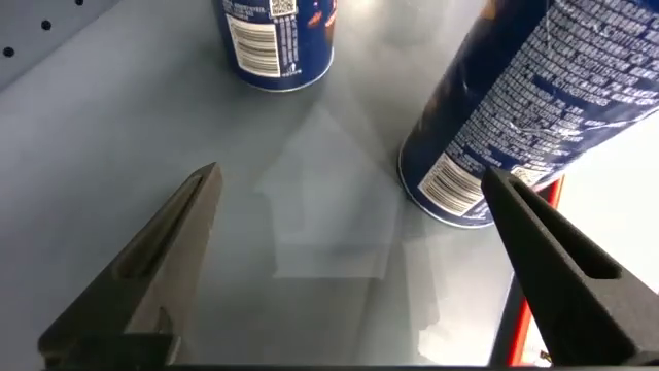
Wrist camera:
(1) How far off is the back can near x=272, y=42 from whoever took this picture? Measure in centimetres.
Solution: 16.1 centimetres
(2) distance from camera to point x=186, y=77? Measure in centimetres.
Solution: 19.2 centimetres
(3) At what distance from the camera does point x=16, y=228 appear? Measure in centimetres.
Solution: 14.9 centimetres
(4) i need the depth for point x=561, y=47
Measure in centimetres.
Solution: 8.2 centimetres
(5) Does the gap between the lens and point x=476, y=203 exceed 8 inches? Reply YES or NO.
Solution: NO
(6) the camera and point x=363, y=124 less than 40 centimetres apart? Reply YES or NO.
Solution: YES
